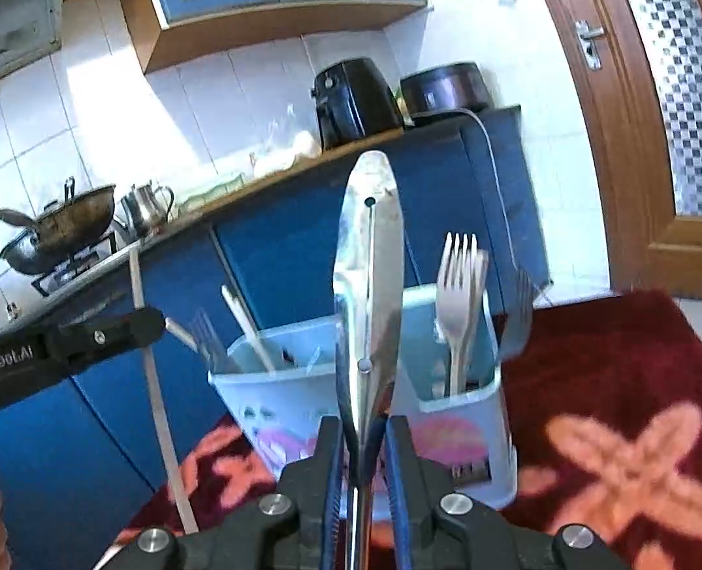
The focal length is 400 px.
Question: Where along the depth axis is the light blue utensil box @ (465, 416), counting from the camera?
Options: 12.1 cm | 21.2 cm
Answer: 21.2 cm

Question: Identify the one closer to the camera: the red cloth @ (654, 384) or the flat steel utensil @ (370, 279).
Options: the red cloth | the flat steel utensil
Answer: the flat steel utensil

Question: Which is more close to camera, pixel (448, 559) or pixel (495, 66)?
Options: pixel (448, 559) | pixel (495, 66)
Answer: pixel (448, 559)

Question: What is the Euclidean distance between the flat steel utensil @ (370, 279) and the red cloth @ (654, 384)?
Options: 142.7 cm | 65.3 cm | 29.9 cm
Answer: 29.9 cm

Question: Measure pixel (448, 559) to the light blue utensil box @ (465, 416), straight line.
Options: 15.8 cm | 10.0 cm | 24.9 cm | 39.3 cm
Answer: 15.8 cm

